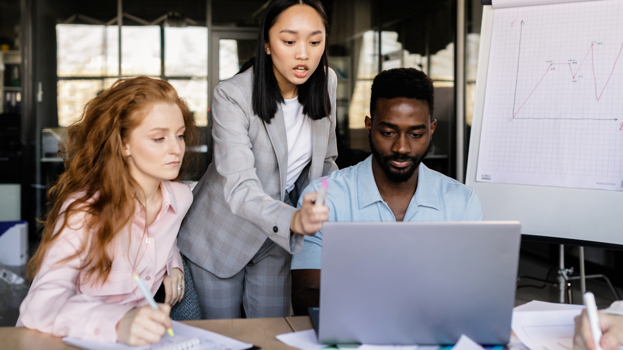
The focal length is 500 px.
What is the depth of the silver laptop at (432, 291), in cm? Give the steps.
Opposite edges: (319, 283), (515, 283)
Actual size ≈ 35.2 cm
Size in the image = 515 − 319 = 196 px
Distance from the camera = focal length × actual size ÷ size in the image = 500 × 35.2 ÷ 196 = 89.8 cm
